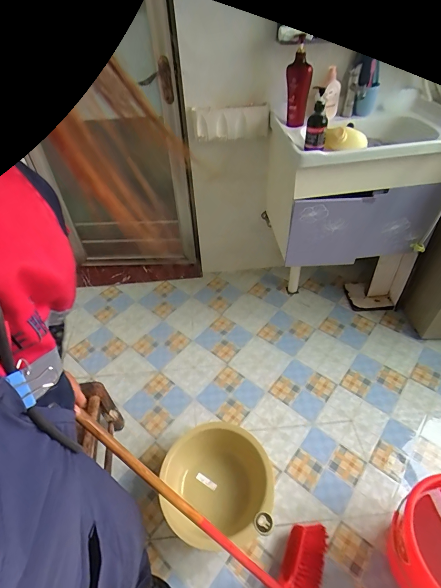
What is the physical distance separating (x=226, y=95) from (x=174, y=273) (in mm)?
964

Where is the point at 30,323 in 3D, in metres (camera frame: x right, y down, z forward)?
(-0.109, 0.017, 0.184)

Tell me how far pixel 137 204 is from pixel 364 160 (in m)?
1.204

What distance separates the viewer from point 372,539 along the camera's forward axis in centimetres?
96.8

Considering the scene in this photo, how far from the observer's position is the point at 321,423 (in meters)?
1.210

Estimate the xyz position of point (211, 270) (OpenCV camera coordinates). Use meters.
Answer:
(-0.056, -0.141, 1.914)

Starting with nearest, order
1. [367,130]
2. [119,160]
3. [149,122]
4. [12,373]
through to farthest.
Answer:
[12,373] → [367,130] → [149,122] → [119,160]

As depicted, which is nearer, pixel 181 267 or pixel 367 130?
pixel 367 130

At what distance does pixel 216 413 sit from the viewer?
1.278 m

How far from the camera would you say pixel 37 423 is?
0.186 m

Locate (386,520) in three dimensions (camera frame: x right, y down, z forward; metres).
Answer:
(0.516, 0.702, 0.991)

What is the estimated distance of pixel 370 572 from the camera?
0.911m

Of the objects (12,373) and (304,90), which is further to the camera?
(304,90)

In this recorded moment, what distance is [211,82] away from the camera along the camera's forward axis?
4.301 feet

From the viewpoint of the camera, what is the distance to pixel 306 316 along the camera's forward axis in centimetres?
162.9

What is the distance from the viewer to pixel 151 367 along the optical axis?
1434 mm

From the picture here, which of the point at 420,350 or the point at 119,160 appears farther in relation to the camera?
the point at 119,160

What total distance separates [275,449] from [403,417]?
1.672 ft

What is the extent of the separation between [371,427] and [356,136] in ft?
3.422

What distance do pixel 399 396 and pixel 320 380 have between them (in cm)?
30.8

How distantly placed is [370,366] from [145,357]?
99.9 centimetres

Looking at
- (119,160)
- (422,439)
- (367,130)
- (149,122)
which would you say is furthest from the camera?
(119,160)

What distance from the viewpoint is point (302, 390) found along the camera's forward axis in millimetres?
1324
